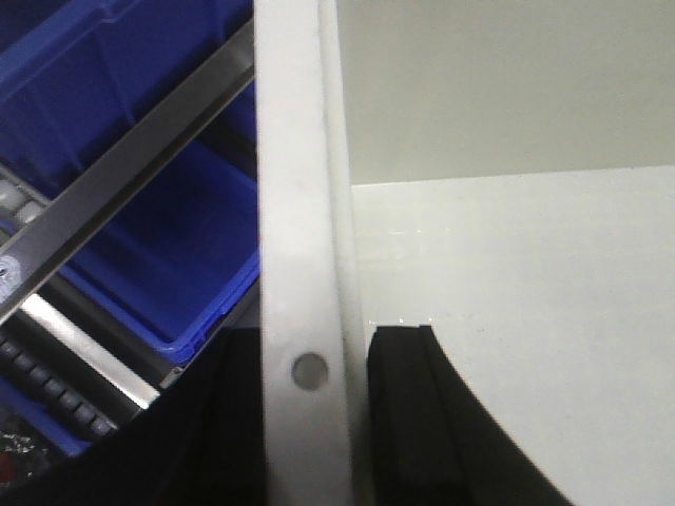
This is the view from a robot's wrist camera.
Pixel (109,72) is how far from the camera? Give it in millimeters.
The depth is 435 mm.
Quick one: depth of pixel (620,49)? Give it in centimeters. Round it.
Its depth is about 24 cm.
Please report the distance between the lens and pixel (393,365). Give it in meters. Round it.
0.09 m or so.
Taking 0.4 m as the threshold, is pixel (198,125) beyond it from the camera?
yes
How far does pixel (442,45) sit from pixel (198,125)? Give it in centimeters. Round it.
Close to 39 cm.
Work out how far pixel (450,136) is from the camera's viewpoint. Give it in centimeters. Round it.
The depth is 30 cm.
